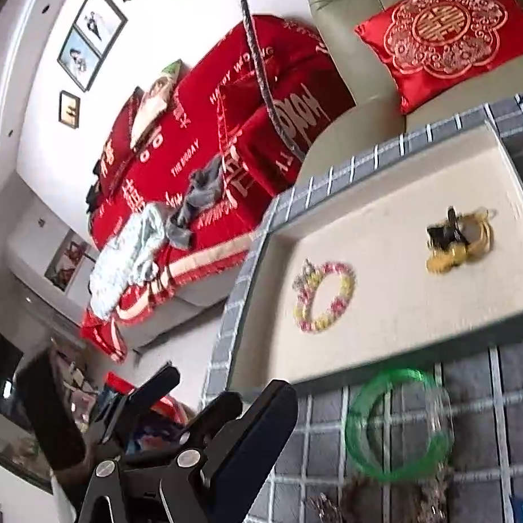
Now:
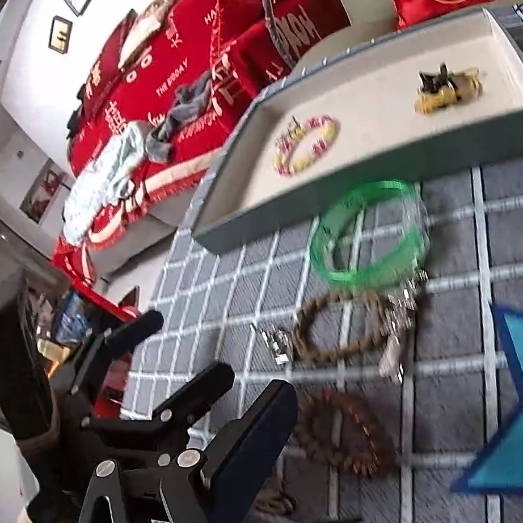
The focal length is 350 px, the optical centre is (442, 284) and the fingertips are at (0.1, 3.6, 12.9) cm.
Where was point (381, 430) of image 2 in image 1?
out of view
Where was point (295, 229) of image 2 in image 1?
[327, 397]
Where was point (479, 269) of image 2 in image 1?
[500, 465]
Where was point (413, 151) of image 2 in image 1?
[434, 349]
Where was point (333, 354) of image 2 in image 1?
out of view
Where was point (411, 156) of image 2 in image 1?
[429, 352]
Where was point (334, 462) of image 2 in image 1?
out of view
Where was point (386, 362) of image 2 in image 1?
out of view
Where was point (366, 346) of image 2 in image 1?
out of view
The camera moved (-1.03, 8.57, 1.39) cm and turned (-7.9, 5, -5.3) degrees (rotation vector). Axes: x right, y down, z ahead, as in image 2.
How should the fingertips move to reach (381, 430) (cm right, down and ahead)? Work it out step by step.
Same point in image 1: out of view, so can't triangulate
Depth ≈ 15.1 cm
Right of the camera ≈ -2.9 cm
Down from the camera ≈ 6.8 cm
Offset = (right, down, depth) - fingertips = (-2.9, 6.8, 15.1) - (0.1, 3.6, 12.9) = (-3.0, 3.2, 2.2) cm
Is that point where the fingertips would close? no
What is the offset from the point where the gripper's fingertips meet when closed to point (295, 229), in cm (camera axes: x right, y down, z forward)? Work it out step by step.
Same point in image 1: (327, 397)
Lens distortion: too large to triangulate
Depth ≈ 24.3 cm
Right of the camera ≈ -11.0 cm
Down from the camera ≈ -4.1 cm
Offset = (right, down, depth) - fingertips = (-11.0, -4.1, 24.3) - (0.1, 3.6, 12.9) = (-11.1, -7.7, 11.4) cm
Is that point where the fingertips would close? no
